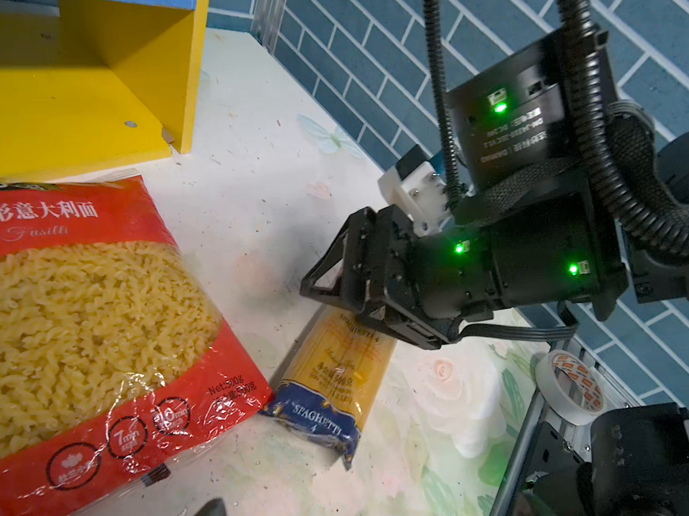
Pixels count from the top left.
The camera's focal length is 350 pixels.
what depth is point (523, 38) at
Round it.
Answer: 48 centimetres.
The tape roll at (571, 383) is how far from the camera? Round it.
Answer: 43 centimetres.
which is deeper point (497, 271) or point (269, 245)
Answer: Point (269, 245).
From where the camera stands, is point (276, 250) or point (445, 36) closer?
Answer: Point (276, 250).
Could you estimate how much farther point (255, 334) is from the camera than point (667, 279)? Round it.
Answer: 18 centimetres.
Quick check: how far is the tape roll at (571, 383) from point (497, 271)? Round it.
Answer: 37 centimetres.
